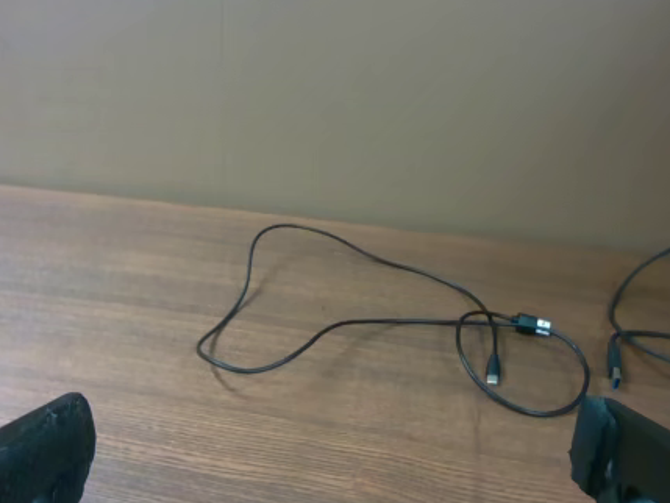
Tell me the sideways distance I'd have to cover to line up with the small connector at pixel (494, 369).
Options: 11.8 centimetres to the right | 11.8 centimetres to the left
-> 11.8 centimetres to the right
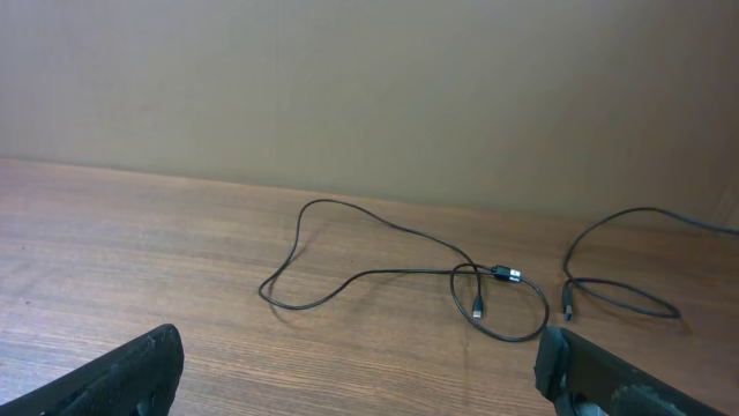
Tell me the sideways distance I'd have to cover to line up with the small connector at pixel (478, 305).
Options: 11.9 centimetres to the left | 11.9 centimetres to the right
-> 11.9 centimetres to the right
